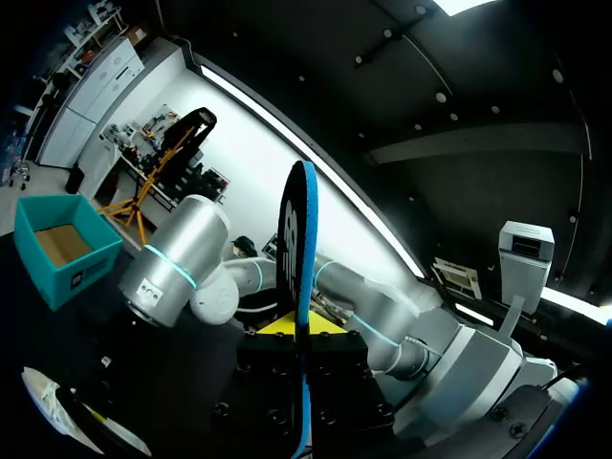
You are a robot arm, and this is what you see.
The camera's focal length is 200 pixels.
### Checking: how far is the point at (309, 147) from my camera right now (m)?
2.81 meters

### Which of the point at (363, 248) and the point at (452, 186) is the camera farther from?
the point at (363, 248)

### From where the camera stands, is the point at (248, 171) or the point at (451, 186) closer?
the point at (451, 186)

### How far is the point at (309, 147) from the point at (451, 186) (m)?
2.18 meters

### In this picture, how far from the camera is the point at (237, 92) (m)?
2.34 meters

### Please give distance of the point at (363, 248) from the point at (182, 84). Give it in m.
4.57 meters

### Measure the point at (237, 92) to the point at (452, 186), straight line. Give it in m.
3.40 meters

